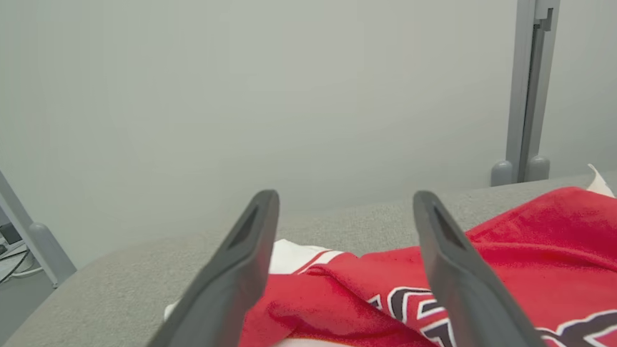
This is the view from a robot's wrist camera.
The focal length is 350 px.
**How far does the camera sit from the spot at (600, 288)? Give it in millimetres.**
About 175 millimetres.

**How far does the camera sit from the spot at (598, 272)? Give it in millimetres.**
About 188 millimetres.

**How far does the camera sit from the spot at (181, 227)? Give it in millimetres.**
About 756 millimetres.

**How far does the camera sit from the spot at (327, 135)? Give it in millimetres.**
About 626 millimetres.

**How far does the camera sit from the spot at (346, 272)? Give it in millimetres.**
About 228 millimetres.

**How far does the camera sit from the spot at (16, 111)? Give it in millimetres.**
About 667 millimetres.

